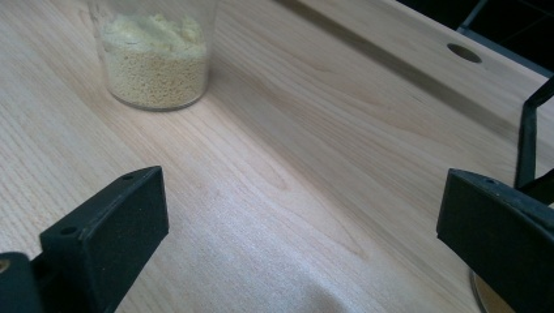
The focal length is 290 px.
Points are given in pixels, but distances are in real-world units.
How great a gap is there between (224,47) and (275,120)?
3.43 inches

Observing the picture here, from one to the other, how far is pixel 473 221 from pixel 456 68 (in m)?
0.33

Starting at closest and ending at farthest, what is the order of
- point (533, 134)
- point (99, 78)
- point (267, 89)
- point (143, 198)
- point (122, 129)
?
point (143, 198) → point (122, 129) → point (99, 78) → point (267, 89) → point (533, 134)

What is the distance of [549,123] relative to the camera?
29.5 cm

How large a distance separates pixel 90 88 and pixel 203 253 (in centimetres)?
11.6

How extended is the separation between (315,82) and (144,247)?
18.3 cm

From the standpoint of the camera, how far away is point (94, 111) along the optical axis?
147 mm

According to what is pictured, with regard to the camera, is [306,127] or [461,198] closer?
[461,198]

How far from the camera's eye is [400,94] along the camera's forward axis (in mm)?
250

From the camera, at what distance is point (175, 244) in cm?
11.2

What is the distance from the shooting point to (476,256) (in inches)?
2.95

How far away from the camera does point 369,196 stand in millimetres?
157

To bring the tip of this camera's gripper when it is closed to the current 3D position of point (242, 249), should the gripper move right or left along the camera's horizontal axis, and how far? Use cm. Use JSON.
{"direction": "left", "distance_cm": 2.3}

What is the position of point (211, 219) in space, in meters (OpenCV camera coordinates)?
(-0.028, 0.028, 0.124)

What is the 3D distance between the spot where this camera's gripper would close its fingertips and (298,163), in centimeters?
4.8

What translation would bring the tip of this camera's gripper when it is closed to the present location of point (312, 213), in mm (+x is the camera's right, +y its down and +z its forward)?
(9, 21, 27)

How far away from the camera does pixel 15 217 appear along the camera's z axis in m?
0.10

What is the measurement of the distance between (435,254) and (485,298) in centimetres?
2.5

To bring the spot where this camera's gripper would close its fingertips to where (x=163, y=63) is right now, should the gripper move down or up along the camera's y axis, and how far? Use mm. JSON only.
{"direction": "up", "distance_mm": 52}

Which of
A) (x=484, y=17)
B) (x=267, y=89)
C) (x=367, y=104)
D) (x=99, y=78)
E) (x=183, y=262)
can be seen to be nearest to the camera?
(x=183, y=262)

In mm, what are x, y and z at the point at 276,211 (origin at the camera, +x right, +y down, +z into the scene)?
(0, 26, 135)

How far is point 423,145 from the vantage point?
8.12 inches

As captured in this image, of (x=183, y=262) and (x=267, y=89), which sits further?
(x=267, y=89)

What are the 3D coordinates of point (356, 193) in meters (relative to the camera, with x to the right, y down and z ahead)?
(0.044, 0.021, 0.156)

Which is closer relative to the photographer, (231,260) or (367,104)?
(231,260)

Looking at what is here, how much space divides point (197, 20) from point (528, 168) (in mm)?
255

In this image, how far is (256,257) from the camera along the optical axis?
0.385ft
